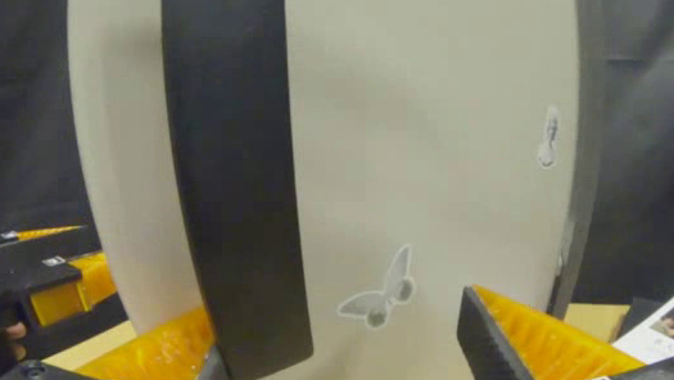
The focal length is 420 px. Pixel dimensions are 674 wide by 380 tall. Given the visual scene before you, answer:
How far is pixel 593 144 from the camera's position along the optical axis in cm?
29.3

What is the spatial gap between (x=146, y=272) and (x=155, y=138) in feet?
0.150

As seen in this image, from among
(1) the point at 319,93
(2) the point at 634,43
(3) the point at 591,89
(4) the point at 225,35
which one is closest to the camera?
(4) the point at 225,35

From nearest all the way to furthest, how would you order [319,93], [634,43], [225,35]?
[225,35]
[319,93]
[634,43]

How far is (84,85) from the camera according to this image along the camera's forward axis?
8.7 centimetres

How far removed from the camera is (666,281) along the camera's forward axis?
2.093ft

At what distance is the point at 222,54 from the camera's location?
0.287 feet

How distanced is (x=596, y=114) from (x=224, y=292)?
31.8 cm

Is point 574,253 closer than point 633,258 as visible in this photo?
Yes

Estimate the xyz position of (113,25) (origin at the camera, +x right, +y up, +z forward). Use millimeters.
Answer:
(-59, 46, 87)

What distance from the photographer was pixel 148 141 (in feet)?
0.337

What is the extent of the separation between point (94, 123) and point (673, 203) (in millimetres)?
882

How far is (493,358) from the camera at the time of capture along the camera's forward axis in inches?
4.22

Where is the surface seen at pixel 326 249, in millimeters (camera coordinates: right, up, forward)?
(-4, -26, 154)

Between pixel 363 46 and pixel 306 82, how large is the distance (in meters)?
0.030

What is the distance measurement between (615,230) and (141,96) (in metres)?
0.847

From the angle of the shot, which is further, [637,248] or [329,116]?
[637,248]

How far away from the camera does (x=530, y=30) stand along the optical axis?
8.52 inches

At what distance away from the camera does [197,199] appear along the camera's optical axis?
3.72 inches

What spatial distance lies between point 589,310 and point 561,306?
0.391 meters

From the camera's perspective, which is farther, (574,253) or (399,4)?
(574,253)

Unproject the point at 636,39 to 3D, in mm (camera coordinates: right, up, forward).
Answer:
(563, 300, 569)

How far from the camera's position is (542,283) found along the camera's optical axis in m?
0.328
